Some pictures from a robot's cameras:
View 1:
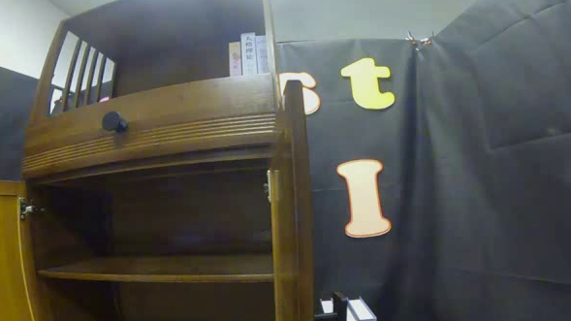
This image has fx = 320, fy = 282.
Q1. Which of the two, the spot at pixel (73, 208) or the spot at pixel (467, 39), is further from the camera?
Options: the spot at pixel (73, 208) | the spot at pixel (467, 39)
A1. the spot at pixel (467, 39)

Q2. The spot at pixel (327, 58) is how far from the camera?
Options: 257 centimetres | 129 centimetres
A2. 129 centimetres

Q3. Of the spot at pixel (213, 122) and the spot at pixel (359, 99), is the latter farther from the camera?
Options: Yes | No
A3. Yes

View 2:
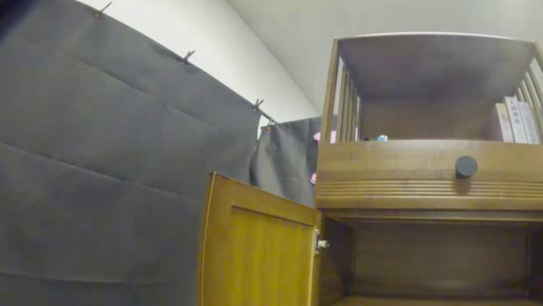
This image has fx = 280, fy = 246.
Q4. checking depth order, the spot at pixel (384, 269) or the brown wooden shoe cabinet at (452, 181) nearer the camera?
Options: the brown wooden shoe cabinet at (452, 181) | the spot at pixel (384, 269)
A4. the brown wooden shoe cabinet at (452, 181)

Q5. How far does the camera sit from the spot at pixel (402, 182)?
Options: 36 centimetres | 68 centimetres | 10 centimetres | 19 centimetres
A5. 36 centimetres

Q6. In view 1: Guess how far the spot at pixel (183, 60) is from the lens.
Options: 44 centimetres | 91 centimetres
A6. 91 centimetres

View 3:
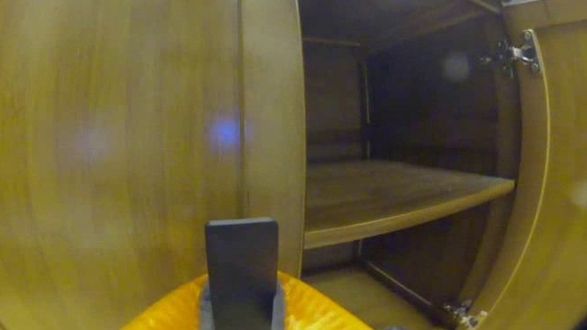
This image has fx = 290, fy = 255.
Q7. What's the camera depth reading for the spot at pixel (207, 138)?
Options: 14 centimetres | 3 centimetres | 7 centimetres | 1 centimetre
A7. 14 centimetres

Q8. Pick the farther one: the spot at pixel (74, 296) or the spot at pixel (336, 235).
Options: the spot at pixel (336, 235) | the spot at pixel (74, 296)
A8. the spot at pixel (336, 235)

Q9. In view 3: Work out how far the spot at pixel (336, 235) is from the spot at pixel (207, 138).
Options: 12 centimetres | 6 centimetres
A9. 12 centimetres

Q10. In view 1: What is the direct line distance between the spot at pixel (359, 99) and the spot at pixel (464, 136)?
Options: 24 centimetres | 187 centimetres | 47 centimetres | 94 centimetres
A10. 47 centimetres

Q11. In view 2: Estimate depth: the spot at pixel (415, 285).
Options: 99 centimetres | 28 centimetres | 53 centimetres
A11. 53 centimetres

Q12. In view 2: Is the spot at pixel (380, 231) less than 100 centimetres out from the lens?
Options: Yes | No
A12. Yes

